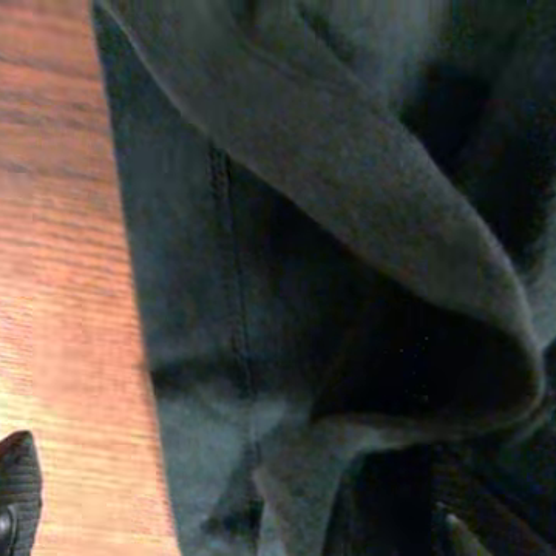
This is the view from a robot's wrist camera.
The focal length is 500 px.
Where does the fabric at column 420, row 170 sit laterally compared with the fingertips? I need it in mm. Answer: right by 42
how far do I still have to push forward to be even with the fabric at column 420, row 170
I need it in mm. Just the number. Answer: 39
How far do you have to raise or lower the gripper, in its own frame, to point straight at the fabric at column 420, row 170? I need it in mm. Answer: up by 45
